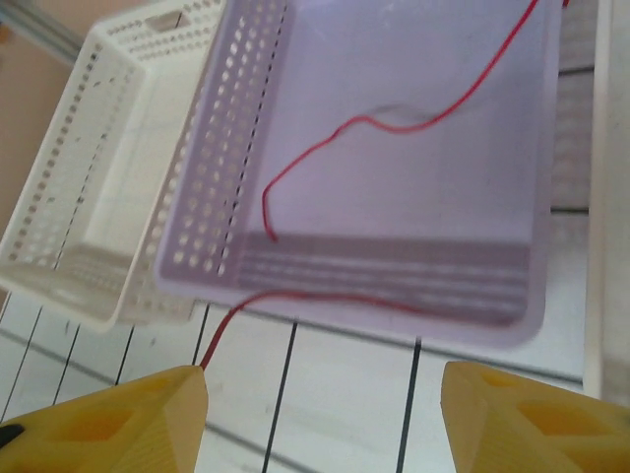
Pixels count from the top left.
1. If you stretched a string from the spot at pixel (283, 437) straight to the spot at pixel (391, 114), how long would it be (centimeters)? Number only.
26.6
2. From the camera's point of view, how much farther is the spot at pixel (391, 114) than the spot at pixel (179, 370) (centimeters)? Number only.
23.4
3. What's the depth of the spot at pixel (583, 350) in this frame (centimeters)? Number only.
21.5
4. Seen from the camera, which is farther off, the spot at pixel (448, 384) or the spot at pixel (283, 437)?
spot at pixel (283, 437)
